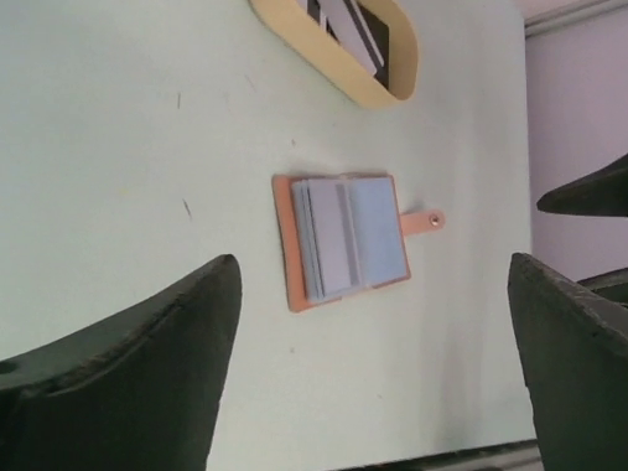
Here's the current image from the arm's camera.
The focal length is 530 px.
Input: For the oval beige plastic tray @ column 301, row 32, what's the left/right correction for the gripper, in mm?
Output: left 58
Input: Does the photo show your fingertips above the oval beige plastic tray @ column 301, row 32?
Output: no
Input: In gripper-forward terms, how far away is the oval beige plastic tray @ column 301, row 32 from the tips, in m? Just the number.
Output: 0.284
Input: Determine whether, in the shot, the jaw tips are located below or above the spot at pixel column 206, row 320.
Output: above
